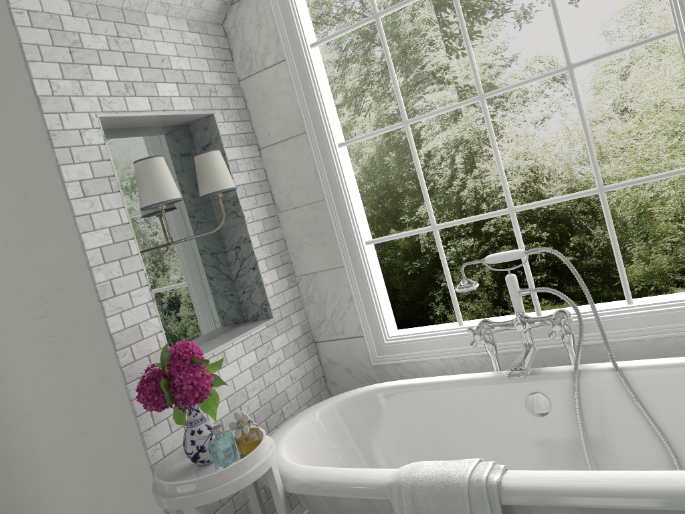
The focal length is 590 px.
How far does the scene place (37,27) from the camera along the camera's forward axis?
2271 millimetres

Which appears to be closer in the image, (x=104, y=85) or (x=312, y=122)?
(x=104, y=85)

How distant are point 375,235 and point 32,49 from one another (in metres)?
6.84

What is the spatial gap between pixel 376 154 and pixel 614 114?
3148mm

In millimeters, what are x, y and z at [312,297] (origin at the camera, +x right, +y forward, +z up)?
(-168, 3265, -360)

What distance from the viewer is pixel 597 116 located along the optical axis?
7.03 meters

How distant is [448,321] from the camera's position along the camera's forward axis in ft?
27.9

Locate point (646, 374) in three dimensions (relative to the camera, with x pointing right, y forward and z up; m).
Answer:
(1.13, 2.21, -0.53)

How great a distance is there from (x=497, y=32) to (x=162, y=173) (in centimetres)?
603

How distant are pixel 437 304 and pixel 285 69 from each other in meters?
6.02

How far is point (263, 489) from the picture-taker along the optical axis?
2761mm

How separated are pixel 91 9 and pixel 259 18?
0.88 meters

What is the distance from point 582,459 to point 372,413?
0.92 meters

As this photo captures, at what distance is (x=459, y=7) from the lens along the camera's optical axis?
2.60m

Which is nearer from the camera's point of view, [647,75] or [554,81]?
[647,75]

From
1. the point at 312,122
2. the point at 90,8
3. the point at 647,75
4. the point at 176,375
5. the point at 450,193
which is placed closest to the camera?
the point at 176,375

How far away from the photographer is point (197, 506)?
1.95 metres

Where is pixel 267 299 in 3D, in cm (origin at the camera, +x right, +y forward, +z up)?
(-39, 306, -35)

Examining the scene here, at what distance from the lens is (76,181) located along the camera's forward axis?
2.28m

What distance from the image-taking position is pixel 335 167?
9.94ft

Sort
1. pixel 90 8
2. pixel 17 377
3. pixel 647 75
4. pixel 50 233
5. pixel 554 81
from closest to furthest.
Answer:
pixel 50 233 < pixel 90 8 < pixel 17 377 < pixel 647 75 < pixel 554 81

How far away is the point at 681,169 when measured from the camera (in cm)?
230

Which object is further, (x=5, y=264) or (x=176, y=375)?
(x=5, y=264)
